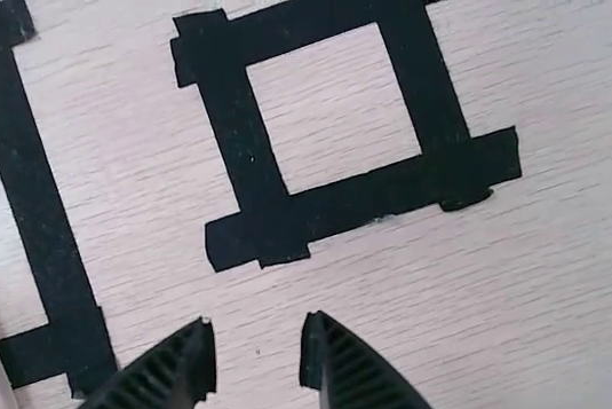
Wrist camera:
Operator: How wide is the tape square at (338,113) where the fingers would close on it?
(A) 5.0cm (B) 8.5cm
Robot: (A) 5.0cm
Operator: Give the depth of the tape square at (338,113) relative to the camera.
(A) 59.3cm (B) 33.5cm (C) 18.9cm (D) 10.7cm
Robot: (C) 18.9cm
